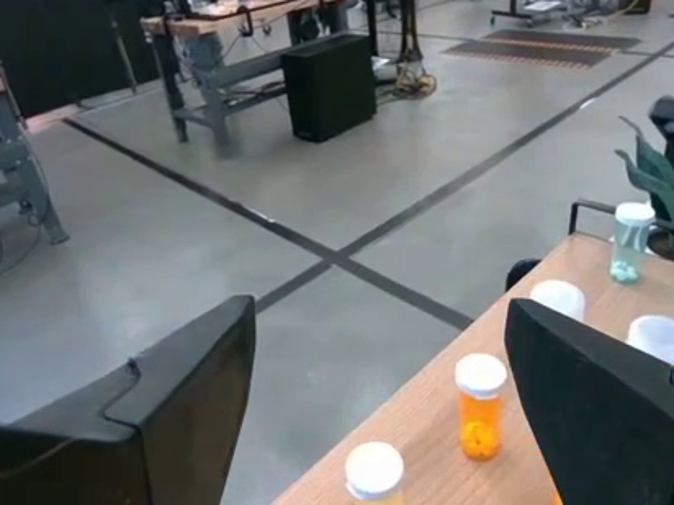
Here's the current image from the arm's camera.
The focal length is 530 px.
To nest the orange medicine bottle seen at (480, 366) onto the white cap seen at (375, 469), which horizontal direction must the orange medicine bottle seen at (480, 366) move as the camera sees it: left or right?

Left

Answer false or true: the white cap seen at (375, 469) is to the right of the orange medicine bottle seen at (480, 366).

False

